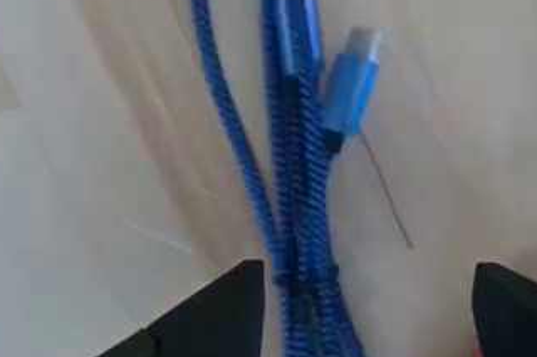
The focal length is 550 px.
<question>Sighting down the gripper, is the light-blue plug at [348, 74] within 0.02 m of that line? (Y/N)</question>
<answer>N</answer>
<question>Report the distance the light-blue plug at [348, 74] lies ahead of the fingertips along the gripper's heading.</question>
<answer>It's 1.3 in.</answer>
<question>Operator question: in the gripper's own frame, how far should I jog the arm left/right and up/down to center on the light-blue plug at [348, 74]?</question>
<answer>You'd move 0.2 in left and 1.4 in up.</answer>
